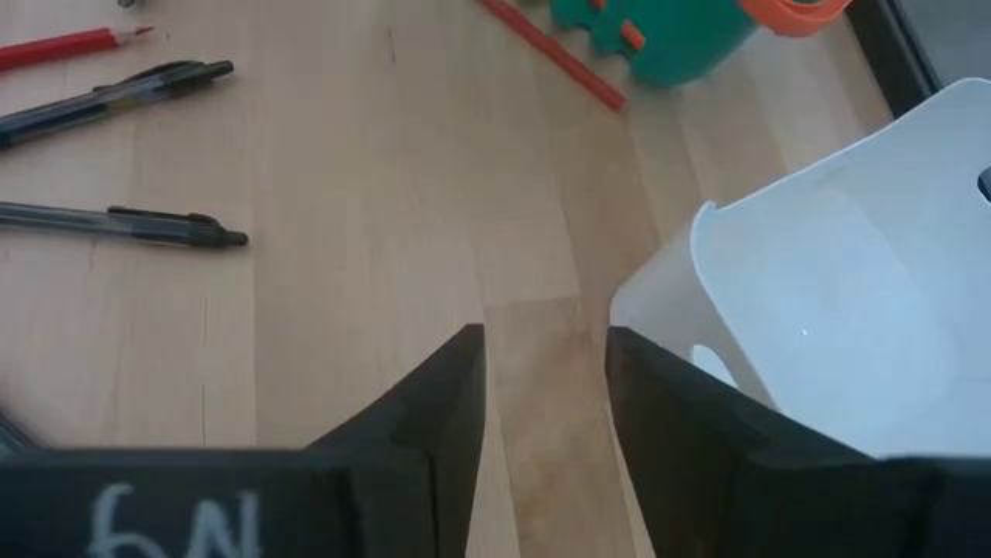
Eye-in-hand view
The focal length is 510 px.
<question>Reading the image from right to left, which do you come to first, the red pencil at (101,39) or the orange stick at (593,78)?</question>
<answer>the orange stick</answer>
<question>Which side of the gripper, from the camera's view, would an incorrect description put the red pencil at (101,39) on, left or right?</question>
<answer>right</answer>
